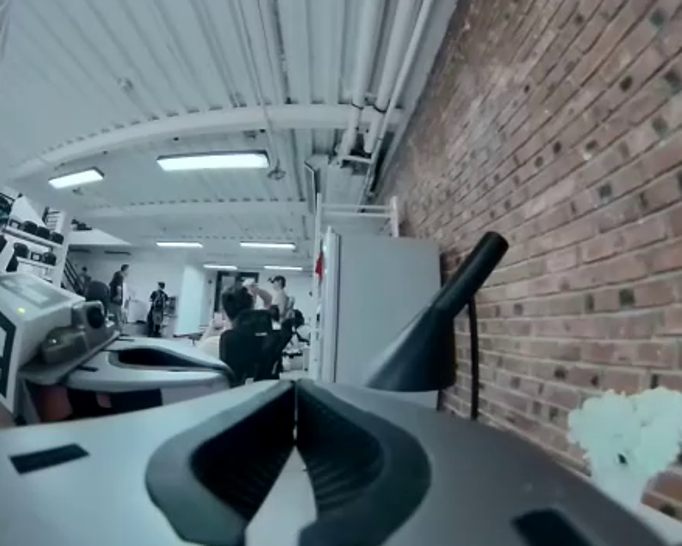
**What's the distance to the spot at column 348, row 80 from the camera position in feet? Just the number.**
5.2

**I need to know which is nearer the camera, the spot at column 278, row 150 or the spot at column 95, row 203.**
spot at column 278, row 150

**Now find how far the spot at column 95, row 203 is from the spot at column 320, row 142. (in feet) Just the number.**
14.1

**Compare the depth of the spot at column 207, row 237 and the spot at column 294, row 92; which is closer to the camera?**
spot at column 294, row 92

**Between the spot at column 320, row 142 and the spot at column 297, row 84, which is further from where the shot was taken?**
spot at column 320, row 142

